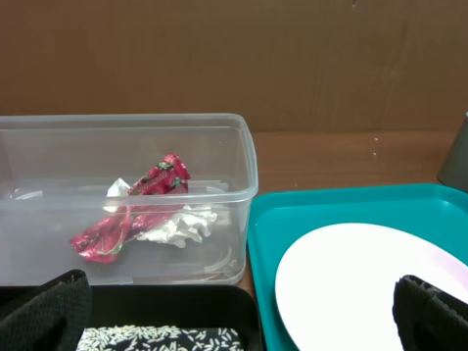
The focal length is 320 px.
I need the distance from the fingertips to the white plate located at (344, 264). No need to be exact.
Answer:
24 centimetres
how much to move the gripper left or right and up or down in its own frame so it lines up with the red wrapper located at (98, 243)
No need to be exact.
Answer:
12 centimetres left, 10 centimetres down
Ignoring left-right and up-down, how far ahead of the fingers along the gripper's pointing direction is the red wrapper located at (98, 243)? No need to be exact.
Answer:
15 centimetres
